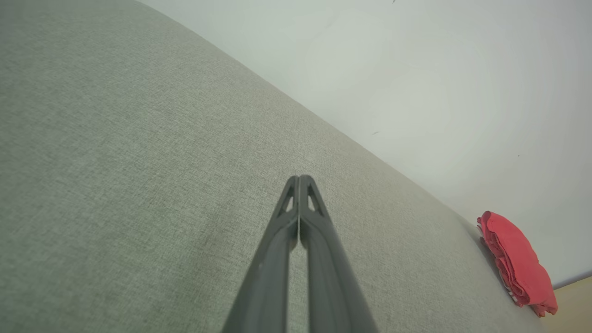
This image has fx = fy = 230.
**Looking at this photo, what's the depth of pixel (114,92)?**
18.8 centimetres

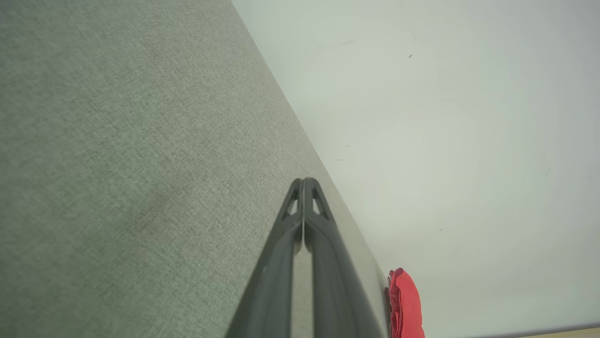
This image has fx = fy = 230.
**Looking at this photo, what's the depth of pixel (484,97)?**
52.4 centimetres

